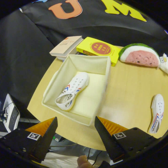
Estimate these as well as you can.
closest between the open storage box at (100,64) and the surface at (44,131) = The surface at (44,131)
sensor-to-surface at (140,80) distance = 33.6 cm
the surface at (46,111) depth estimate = 37.3 cm
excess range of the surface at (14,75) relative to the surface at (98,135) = 29.4 cm
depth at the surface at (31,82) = 74.8 cm
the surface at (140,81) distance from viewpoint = 33.4 cm
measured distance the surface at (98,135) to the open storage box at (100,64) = 36.6 cm
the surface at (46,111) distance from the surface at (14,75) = 64.0 cm
